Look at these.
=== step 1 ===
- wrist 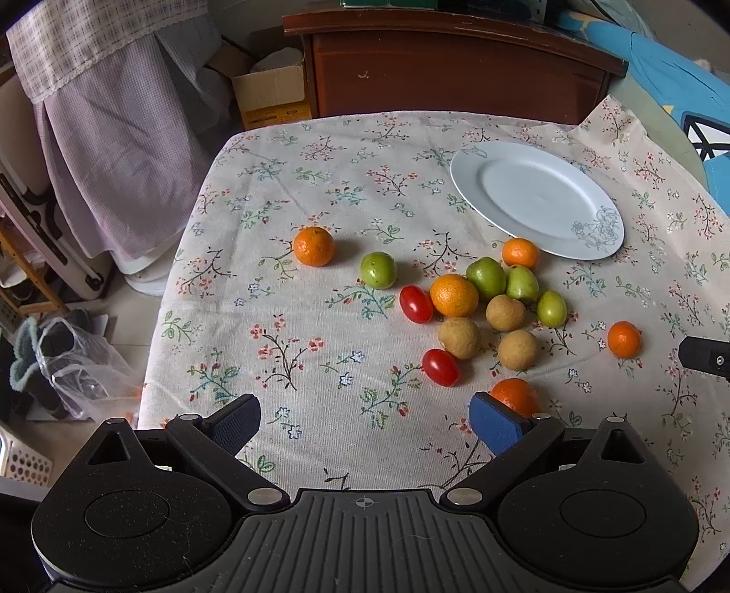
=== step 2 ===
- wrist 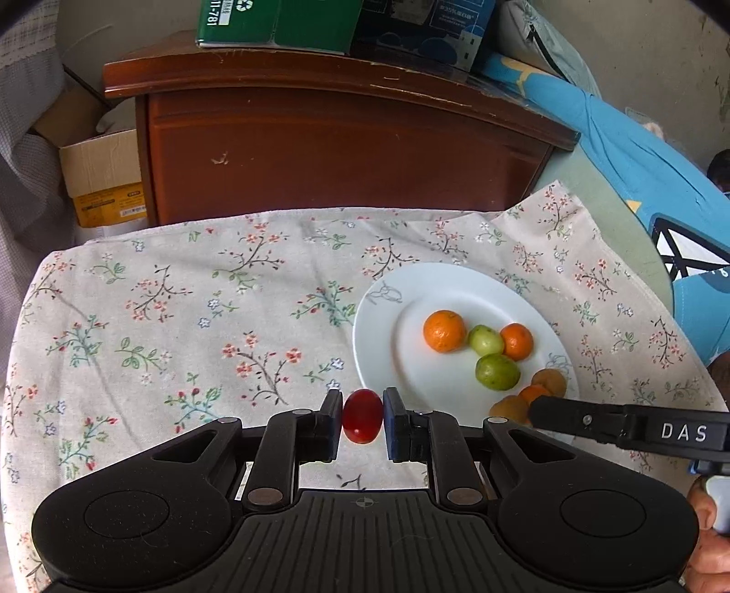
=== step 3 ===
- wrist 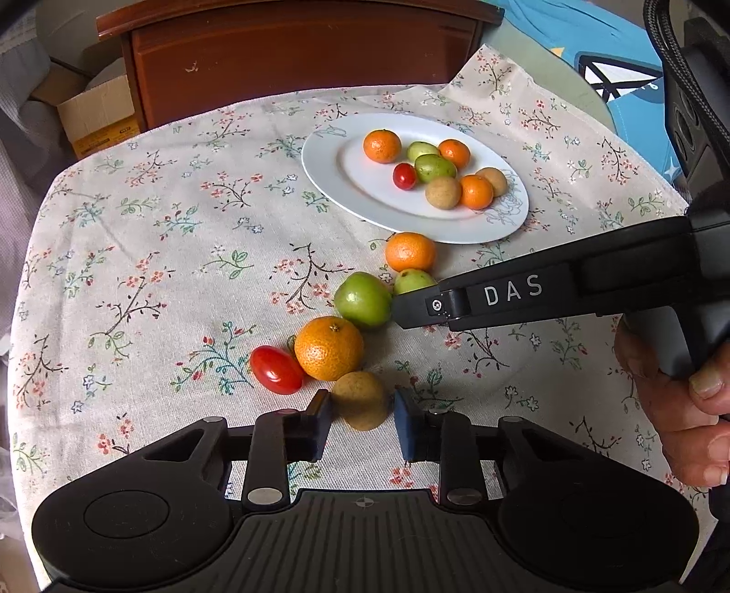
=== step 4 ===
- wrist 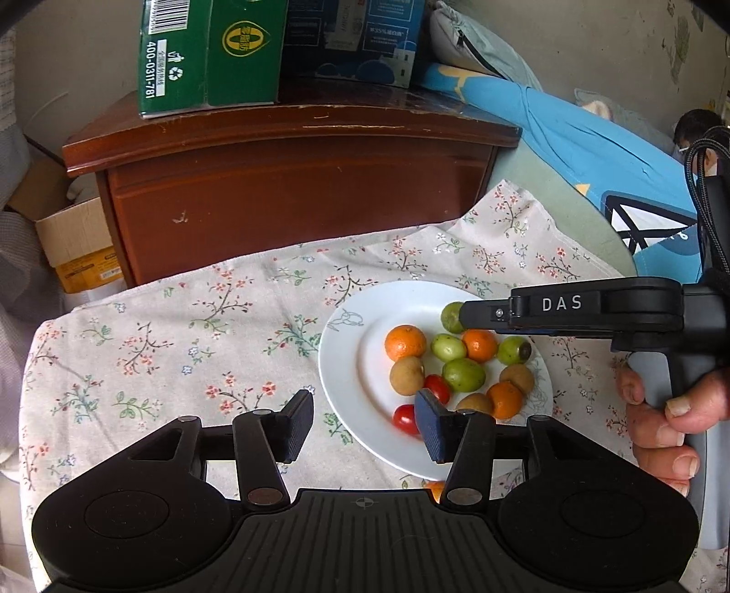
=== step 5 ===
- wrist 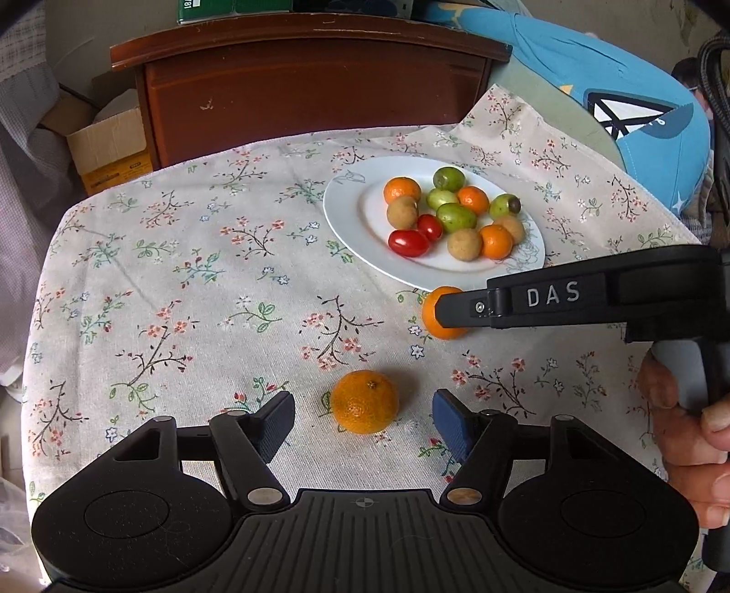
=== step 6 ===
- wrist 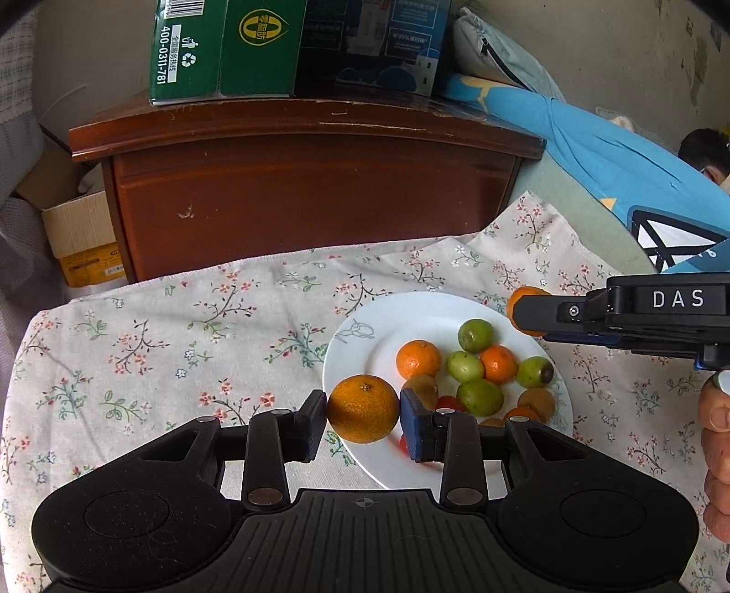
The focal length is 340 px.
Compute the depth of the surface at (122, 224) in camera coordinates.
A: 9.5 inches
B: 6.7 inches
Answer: A
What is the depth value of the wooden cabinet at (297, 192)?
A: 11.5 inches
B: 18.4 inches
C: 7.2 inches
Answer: A
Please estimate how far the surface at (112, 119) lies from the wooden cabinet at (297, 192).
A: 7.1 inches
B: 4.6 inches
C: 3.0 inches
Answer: A
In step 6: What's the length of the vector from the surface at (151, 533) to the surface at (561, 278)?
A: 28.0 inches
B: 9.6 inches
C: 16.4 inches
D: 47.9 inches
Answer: C
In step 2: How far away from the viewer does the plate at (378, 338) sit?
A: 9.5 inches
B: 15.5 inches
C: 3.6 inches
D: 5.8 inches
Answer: A
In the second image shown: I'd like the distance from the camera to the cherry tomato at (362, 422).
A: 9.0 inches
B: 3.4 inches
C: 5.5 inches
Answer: C
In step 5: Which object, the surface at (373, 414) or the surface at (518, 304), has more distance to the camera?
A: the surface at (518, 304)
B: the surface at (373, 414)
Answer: B
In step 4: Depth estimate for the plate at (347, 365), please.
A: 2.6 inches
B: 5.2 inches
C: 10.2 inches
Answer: C
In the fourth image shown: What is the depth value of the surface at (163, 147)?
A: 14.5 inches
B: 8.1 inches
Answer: B
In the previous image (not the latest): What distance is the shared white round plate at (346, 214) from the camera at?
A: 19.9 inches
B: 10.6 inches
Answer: B
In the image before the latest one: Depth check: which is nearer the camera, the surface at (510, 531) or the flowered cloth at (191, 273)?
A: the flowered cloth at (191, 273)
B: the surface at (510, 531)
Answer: B
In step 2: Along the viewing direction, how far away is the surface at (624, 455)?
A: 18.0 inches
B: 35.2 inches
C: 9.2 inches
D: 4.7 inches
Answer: C
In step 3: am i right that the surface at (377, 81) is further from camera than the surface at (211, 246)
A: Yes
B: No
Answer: A
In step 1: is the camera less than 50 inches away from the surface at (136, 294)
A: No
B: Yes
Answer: B
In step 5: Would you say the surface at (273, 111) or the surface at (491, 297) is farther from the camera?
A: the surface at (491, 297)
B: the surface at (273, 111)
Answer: B
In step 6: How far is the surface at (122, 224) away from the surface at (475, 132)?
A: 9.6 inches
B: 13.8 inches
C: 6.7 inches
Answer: B
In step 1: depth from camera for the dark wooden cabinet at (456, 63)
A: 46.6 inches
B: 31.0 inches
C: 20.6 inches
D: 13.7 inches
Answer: D
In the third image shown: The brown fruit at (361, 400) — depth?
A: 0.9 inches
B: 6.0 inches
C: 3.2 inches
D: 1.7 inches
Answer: B
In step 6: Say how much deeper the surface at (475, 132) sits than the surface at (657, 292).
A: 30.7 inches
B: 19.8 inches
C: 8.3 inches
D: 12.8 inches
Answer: C
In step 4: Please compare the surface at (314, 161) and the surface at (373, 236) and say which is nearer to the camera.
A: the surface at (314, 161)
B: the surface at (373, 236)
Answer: A
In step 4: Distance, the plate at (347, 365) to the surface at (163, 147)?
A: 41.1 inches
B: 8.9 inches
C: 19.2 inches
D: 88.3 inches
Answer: B
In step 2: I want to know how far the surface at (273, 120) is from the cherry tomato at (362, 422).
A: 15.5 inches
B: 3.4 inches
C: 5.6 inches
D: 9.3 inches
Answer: D
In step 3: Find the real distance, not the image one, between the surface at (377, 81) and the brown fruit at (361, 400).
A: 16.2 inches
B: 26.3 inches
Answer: A
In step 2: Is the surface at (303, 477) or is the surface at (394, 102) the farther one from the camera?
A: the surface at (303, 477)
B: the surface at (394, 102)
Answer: B
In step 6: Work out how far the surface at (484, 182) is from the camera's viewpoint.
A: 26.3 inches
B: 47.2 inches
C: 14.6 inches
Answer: C
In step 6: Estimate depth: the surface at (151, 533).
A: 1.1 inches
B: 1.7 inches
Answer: B
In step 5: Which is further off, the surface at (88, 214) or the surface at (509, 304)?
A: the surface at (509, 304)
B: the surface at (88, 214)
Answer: B
